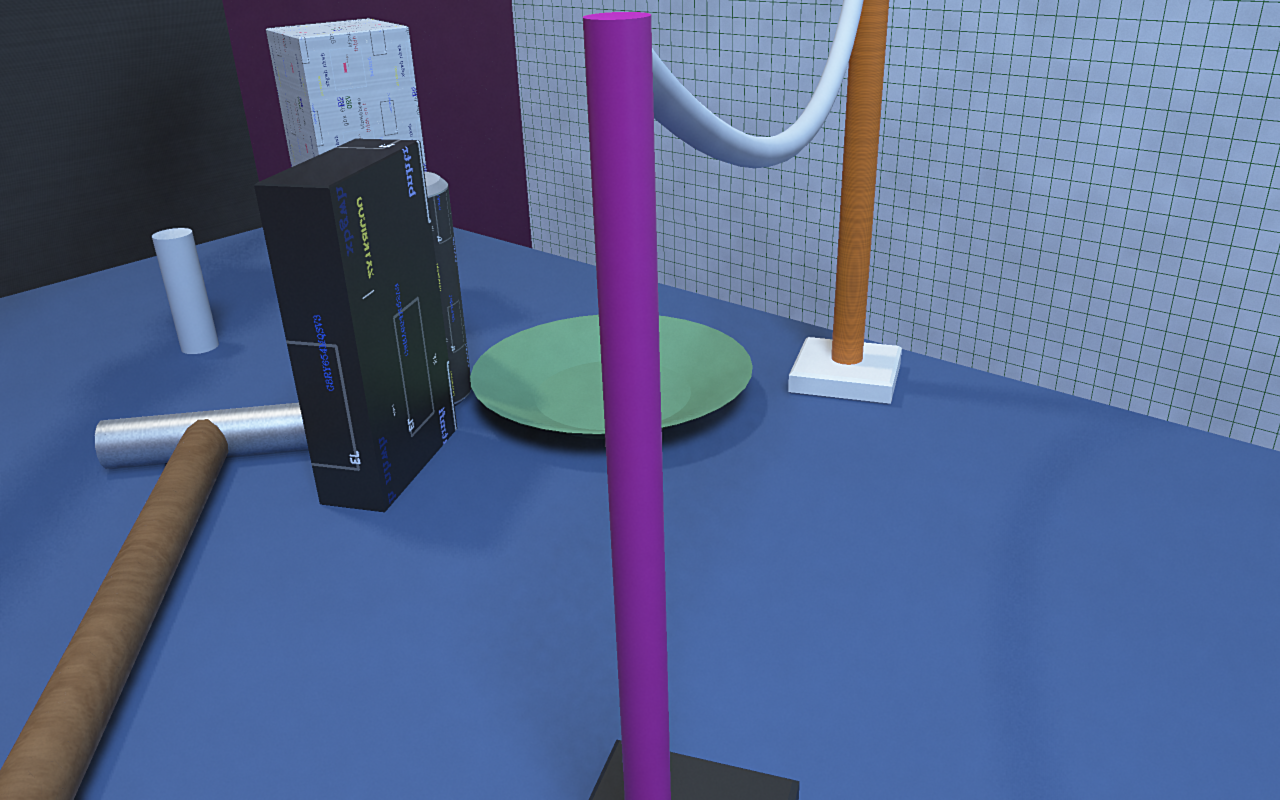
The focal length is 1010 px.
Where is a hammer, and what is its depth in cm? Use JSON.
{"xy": [134, 582], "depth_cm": 42.0}
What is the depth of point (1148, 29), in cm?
71.6
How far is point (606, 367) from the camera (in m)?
0.21
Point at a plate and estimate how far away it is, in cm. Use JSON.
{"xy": [569, 374], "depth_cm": 63.4}
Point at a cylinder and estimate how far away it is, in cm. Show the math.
Position in the image: (185, 290)
Endpoints: (170, 229), (201, 352)
Span in the image = √((201 - 170)² + (352 - 229)²) = 127 px
Real span ≈ 8.5 cm
Distance = focal length · real span / span in the image = 1010 · 8.5 / 127 = 67.6 cm
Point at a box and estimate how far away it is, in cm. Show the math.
Position in the image: (361, 316)
Endpoints: (335, 147), (382, 511)
Span in the image = √((382 - 335)² + (511 - 147)²) = 367 px
Real span ≈ 17.8 cm
Distance = focal length · real span / span in the image = 1010 · 17.8 / 367 = 49.0 cm
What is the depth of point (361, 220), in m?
0.46
